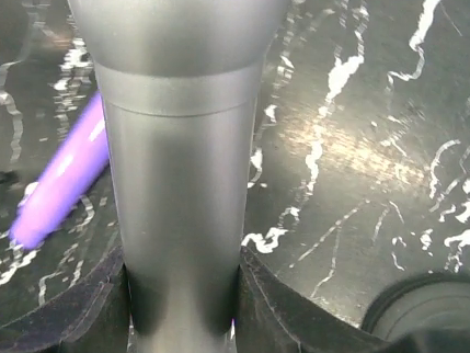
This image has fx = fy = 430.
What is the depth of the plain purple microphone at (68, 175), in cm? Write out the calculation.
Actual span: about 3.2 cm
Edge pixels: (50, 163), (88, 188)
Span in pixels = sqrt((88 - 50)^2 + (188 - 163)^2) = 45 px
Depth = focal length * actual span / span in pixels = 430 * 3.2 / 45 = 30.6 cm
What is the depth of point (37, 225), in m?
0.315
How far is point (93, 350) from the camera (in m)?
0.078
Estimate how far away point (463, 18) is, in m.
0.272
